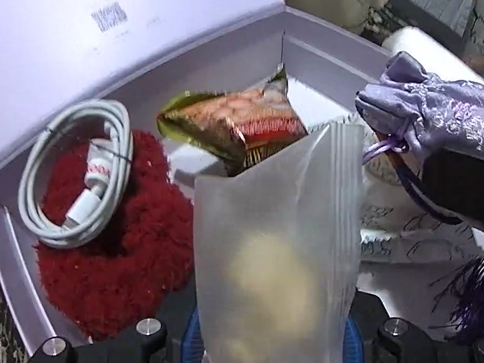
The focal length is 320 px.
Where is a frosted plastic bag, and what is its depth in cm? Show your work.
Pixel: (276, 230)
Endpoints: (195, 267), (357, 272)
Span in the image = √((357 − 195)² + (272 − 267)²) = 162 px
True span ≈ 4.5 cm
Depth = focal length × true span / span in the image = 320 × 4.5 / 162 = 8.9 cm
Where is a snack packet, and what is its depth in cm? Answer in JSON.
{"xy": [248, 125], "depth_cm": 13.5}
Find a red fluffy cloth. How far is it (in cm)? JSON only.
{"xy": [110, 282], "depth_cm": 10.0}
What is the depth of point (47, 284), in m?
0.10
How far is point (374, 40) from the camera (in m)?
0.29
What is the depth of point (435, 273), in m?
0.15
